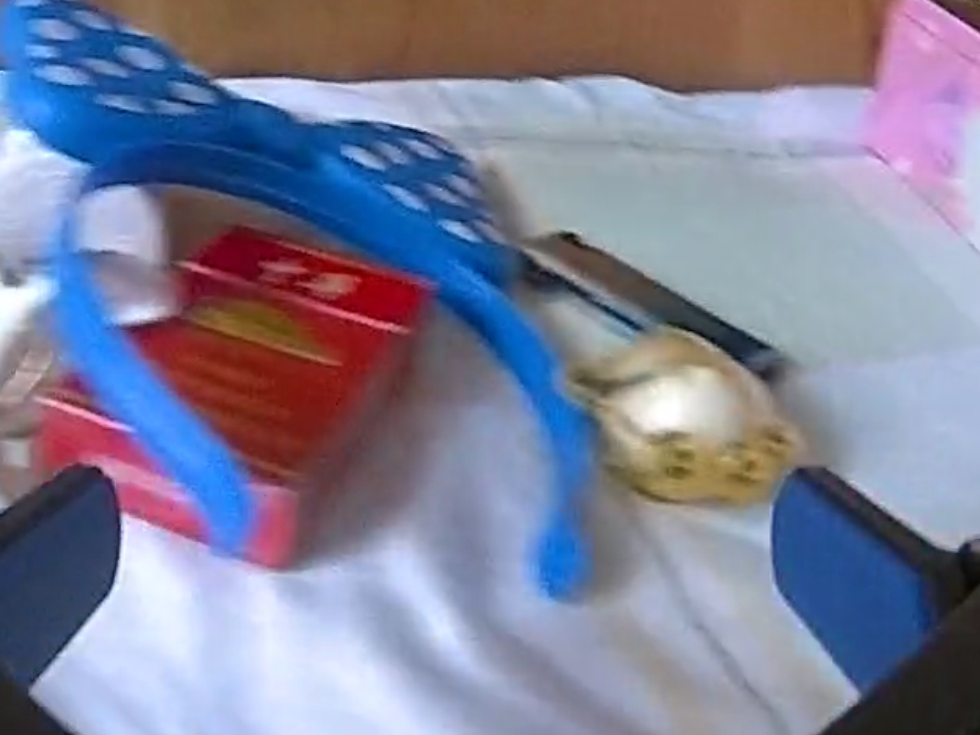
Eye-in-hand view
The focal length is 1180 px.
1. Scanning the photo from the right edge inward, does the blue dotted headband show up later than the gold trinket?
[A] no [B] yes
[B] yes
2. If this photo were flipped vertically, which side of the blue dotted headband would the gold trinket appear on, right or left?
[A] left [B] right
[B] right
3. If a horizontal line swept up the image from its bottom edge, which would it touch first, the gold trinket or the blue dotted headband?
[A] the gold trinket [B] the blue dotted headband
[A] the gold trinket
